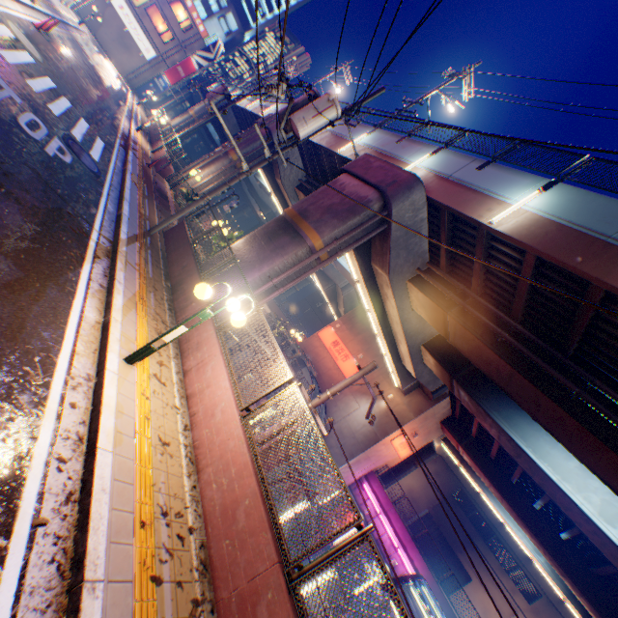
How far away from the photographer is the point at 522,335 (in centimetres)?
1049

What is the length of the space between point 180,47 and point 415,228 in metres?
48.6

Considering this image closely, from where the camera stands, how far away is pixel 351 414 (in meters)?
24.6

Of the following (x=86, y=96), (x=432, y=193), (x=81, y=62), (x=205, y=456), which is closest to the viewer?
(x=205, y=456)

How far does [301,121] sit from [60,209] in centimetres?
729

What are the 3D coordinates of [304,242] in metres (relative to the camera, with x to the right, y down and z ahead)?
(-0.16, -2.46, 11.50)

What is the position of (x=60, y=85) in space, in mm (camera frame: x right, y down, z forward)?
(-9883, -8885, 12281)

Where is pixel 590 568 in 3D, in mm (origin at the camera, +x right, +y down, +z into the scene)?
(15813, 14566, 17359)

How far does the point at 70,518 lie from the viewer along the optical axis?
3.27 meters

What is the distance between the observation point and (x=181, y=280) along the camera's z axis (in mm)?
9664

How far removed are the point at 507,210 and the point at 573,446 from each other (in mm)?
7467

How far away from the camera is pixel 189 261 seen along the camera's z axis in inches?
404

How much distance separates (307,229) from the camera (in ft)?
38.6

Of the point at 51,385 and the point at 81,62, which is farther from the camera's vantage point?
the point at 81,62

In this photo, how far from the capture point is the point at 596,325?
8.37 m

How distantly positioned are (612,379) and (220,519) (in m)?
10.8

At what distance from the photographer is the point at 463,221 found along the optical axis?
35.7 feet

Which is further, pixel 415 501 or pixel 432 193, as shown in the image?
pixel 415 501

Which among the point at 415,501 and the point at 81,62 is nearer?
the point at 81,62

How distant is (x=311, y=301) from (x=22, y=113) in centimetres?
6296

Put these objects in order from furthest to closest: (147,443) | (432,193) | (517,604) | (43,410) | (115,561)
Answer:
(517,604) > (432,193) > (147,443) > (43,410) > (115,561)

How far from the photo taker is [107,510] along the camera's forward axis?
347cm

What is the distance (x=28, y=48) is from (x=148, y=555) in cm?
1679
